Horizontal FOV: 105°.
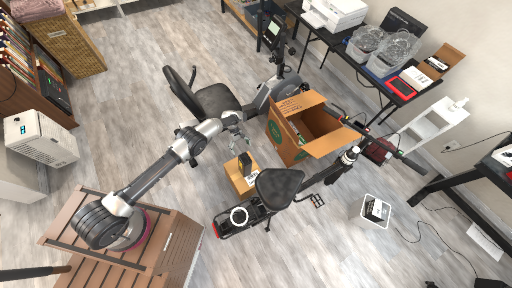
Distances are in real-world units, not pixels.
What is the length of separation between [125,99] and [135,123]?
1.235 feet

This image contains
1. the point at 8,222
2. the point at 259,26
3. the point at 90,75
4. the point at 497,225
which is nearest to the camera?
the point at 259,26

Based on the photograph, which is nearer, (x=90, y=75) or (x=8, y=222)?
(x=8, y=222)

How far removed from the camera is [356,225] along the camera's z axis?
5.689 feet

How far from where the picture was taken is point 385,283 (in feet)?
5.058

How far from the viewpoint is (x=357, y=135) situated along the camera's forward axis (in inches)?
59.44

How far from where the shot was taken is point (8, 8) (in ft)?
6.064

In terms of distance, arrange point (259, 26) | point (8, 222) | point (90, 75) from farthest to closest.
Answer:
point (90, 75), point (8, 222), point (259, 26)

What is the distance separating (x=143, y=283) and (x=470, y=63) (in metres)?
2.572

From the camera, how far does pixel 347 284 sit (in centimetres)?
152.4

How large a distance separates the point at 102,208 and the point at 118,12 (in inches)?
140.92

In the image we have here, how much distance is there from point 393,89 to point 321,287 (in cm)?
161.2

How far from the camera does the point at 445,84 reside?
1.676 m

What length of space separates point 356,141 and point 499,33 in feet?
3.986

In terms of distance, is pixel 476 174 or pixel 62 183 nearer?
pixel 476 174

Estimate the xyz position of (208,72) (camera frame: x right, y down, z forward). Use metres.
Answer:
(-0.605, -0.910, 2.510)

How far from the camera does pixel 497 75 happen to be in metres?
1.400

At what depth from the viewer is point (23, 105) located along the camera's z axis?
5.344 feet

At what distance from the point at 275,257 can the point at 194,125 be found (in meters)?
1.278

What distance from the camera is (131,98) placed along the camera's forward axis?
224.5cm

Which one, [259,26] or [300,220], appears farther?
[300,220]

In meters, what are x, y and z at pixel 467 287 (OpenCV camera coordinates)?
(1.675, 1.136, 1.561)

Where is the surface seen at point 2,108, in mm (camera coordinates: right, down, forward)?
(-2016, -282, 1568)
